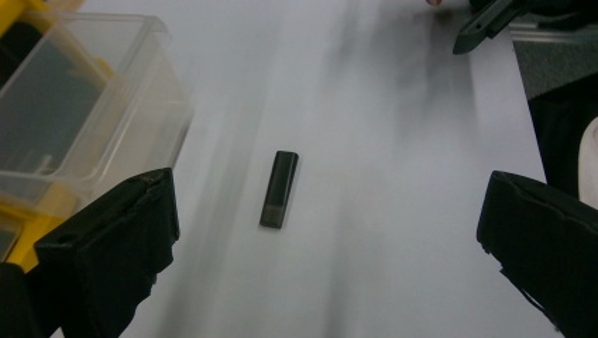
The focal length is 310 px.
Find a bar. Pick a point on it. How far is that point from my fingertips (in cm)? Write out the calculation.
Where the fingertips would meet: pixel (325, 189), depth ~ 11.4 cm
Bar: pixel (279, 190), depth ~ 23.0 cm
Forward = object depth - fingertip depth = 23.0 - 11.4 = 11.6 cm
Right of the fingertips ~ -2.4 cm
Down from the fingertips ~ 0.9 cm
Total distance = sqrt(forward**2 + right**2 + down**2) = sqrt(11.6**2 + (-2.4)**2 + 0.9**2) = 11.9 cm
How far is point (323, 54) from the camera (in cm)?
30.5
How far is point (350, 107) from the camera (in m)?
0.270
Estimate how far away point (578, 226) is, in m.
0.061
